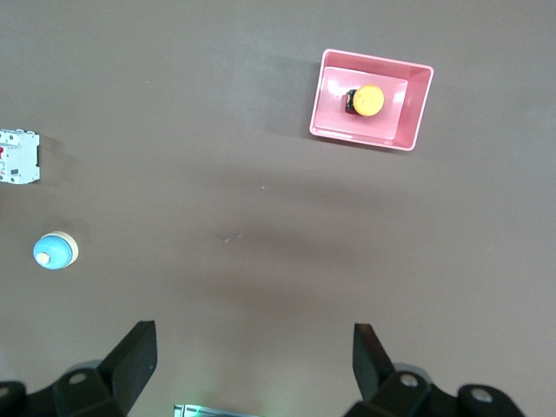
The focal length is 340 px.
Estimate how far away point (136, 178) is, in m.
0.546
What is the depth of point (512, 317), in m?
0.591
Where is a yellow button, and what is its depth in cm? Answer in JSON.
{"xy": [369, 95], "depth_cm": 42.7}
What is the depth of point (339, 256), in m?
0.571
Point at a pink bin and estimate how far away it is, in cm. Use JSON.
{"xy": [404, 82], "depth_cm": 49.6}
